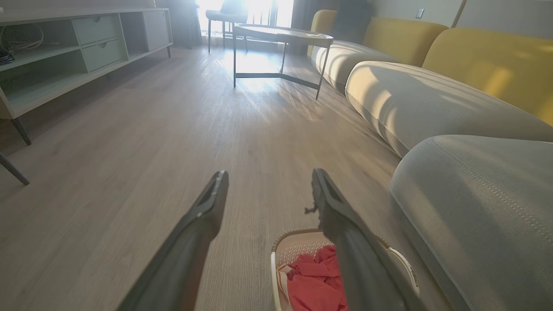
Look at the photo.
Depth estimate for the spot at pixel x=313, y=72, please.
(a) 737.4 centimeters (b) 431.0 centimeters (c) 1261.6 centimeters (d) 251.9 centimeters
d

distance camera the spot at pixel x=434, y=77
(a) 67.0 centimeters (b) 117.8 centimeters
b

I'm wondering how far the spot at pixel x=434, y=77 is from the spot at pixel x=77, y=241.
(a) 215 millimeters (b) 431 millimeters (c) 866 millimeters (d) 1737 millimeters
d

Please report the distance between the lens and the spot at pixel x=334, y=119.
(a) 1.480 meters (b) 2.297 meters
a

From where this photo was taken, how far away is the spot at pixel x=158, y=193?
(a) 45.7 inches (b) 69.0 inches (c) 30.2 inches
c

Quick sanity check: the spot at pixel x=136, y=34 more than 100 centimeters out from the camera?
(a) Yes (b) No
a

